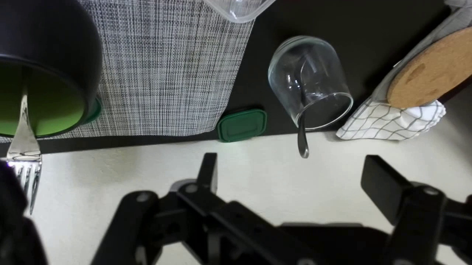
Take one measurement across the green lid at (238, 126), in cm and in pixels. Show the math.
Real span ≈ 8.8 cm
Edges: (217, 131), (266, 120)
Span in pixels = sqrt((266 - 217)^2 + (131 - 120)^2) = 50 px
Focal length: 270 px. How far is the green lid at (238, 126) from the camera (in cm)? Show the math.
Distance = focal length * real span / span in pixels = 270 * 8.8 / 50 = 47.5 cm
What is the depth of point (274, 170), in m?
0.52
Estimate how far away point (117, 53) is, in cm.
29.7
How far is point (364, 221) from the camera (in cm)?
51.5
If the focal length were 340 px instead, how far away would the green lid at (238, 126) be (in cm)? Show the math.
Distance = focal length * real span / span in pixels = 340 * 8.8 / 50 = 59.8 cm
